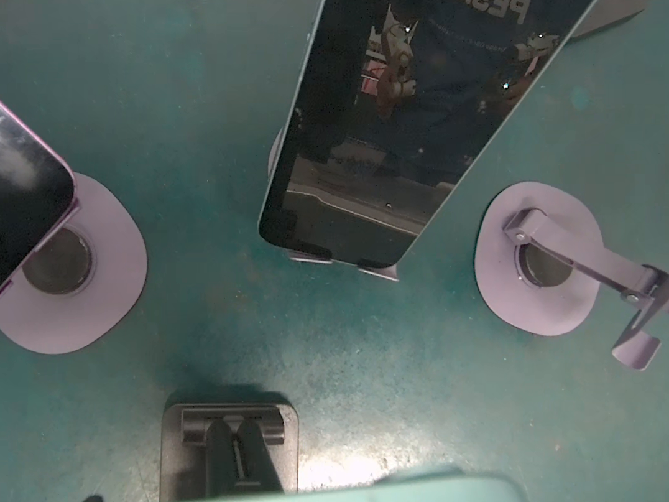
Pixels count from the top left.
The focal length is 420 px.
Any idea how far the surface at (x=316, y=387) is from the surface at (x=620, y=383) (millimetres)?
Close to 188 mm.
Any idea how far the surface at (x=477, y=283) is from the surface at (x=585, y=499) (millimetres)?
Close to 134 mm.
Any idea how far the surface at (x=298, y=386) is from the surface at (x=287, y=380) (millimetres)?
Close to 7 mm.
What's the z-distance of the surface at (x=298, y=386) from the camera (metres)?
The camera is 0.223 m from the surface at (x=298, y=386).
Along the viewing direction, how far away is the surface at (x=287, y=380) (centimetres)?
Somewhere near 22.2 cm.
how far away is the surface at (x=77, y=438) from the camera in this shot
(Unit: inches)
The camera is 7.3 in from the surface at (x=77, y=438).
